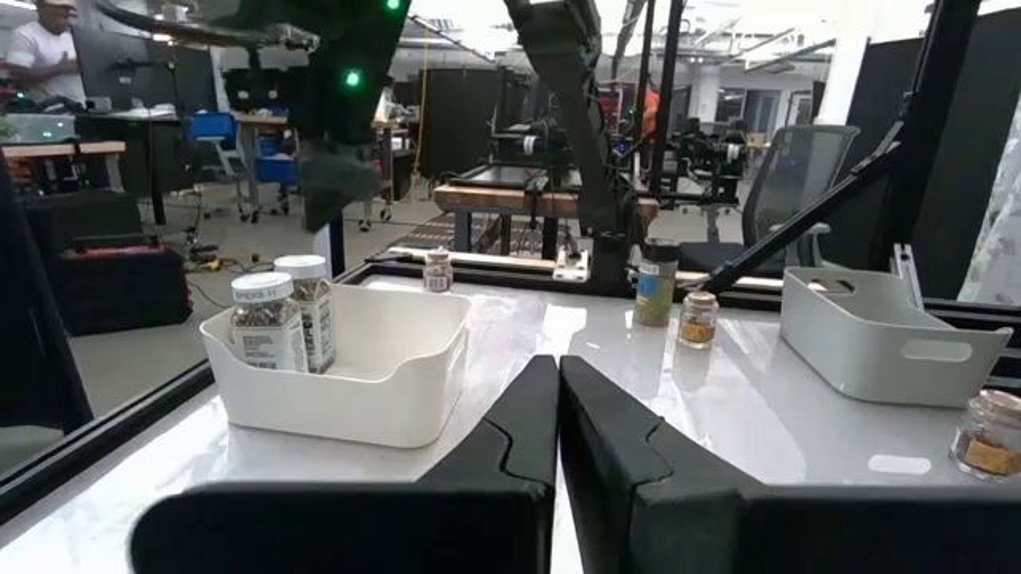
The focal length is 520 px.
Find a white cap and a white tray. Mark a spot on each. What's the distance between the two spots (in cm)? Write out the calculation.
White cap: pixel (260, 287), depth ≈ 37.9 cm
White tray: pixel (884, 351), depth ≈ 45.7 cm
Difference across the image ≈ 52.1 cm
Depth difference = 45.7 - 37.9 = 7.8 cm
Distance = √(difference across the image² + depth difference²) = √(52.1² + 7.8²) = 52.7 cm
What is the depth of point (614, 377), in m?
0.51
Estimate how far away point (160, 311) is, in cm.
262.7
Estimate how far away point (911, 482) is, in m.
0.37
